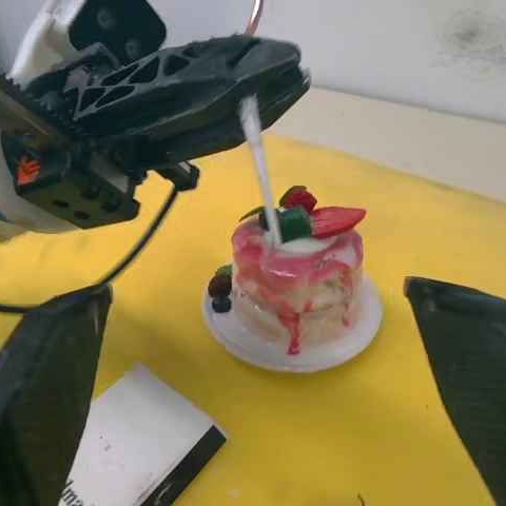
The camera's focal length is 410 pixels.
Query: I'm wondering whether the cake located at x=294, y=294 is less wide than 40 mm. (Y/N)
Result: N
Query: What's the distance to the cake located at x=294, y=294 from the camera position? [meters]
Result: around 0.232 m
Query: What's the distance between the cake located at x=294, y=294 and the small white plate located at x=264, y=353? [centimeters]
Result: around 4.6 cm
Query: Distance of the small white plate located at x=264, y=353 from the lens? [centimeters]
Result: around 25.3 cm
